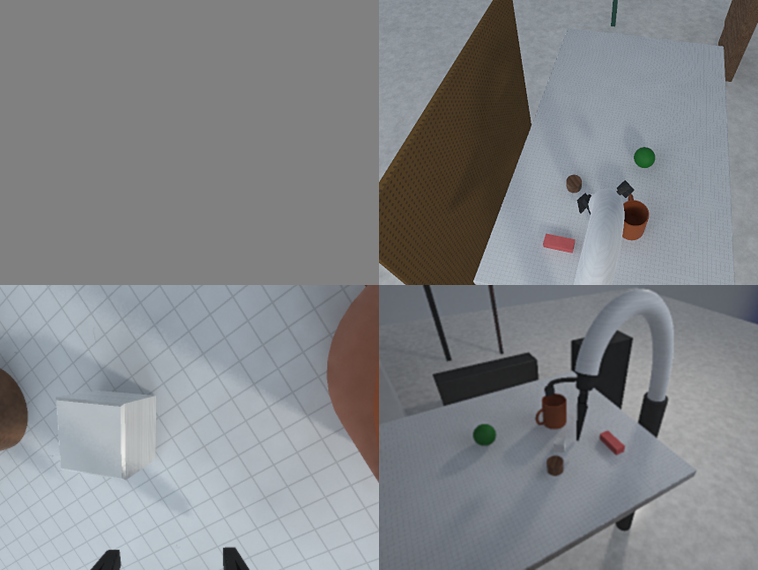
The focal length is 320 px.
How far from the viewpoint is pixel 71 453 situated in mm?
134

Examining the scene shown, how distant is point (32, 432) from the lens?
17.9cm

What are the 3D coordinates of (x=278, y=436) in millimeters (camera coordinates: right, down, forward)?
(38, 4, 137)

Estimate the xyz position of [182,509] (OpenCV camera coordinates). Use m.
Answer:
(-0.003, 0.040, 0.158)

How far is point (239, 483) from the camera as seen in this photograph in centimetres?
14.6

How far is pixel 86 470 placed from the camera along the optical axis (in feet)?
0.44

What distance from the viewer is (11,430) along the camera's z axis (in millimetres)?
169

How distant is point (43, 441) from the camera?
17.8cm

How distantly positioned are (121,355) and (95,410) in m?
0.04

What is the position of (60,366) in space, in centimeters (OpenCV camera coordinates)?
(-6.4, -3.0, 16.5)

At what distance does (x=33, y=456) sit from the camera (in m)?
0.18

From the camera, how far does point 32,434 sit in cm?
17.9

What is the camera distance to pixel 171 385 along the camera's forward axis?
148mm
